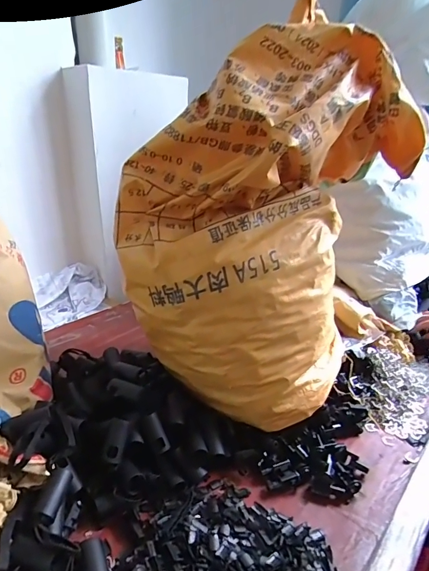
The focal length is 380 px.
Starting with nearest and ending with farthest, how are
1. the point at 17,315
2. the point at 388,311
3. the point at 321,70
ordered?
the point at 321,70, the point at 17,315, the point at 388,311

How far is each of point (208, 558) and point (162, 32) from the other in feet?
5.859

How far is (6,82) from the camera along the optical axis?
105.2 cm

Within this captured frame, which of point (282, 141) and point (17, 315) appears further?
point (17, 315)

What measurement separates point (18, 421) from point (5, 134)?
0.892 meters

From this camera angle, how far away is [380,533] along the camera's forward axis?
0.531m

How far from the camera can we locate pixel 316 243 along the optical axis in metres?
0.622

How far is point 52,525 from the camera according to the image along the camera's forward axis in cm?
46.8

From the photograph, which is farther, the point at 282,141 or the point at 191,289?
the point at 191,289

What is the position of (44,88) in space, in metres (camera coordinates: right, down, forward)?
(-0.488, -0.565, 1.136)

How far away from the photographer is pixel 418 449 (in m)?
0.683

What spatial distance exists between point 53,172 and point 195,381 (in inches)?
36.72

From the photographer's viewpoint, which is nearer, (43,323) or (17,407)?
(17,407)

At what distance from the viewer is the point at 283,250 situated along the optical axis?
1.972ft

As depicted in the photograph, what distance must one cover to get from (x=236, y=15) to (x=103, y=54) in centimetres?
63.3

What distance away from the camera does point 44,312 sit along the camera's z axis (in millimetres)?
1161

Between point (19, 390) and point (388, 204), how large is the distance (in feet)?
3.026

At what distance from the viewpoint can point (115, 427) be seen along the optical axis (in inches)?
21.93

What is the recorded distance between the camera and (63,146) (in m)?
1.222

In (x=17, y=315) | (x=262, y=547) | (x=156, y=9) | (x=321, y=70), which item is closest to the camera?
(x=262, y=547)

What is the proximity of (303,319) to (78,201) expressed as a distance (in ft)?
3.121

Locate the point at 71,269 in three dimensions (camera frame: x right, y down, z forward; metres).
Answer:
(-0.468, -0.049, 1.266)

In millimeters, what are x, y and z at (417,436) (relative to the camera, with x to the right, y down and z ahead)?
(381, 286, 712)
